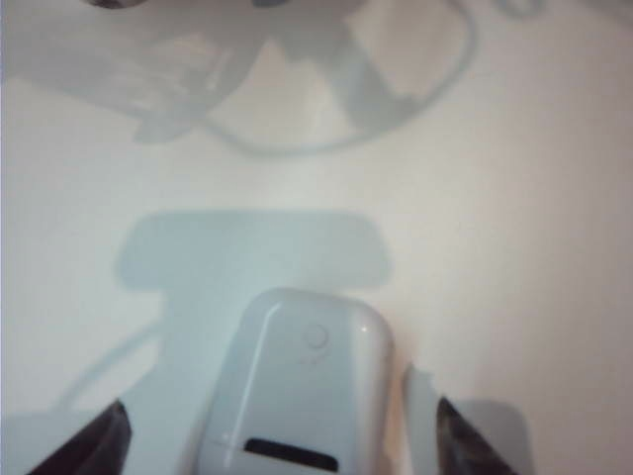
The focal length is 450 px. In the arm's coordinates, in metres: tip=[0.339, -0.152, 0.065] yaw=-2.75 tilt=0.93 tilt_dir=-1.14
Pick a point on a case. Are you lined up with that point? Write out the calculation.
Case: pixel (298, 380)
Where the gripper would land, going straight down: (286, 420)
Gap right in the image ≈ 0.002 m
Gap up in the image ≈ 0.009 m
Image right, in the arm's axes = (cos(yaw), sin(yaw)) = (cos(-2.75), sin(-2.75)) = (-0.924, -0.382)
Image up, in the arm's axes = (-sin(yaw), cos(yaw)) = (0.382, -0.924)
Move = gap right × image right + gap up × image up = 0.002 × (-0.924, -0.382) + 0.009 × (0.382, -0.924) = (0.002, -0.009) m
New position = tip + move = (0.339, -0.152) + (0.002, -0.009) = (0.341, -0.161) m
Length of the move = √(0.002² + (-0.009)²) = 0.009 m
Lined up (within 0.02 m)? 0.009 < 0.02, so yes
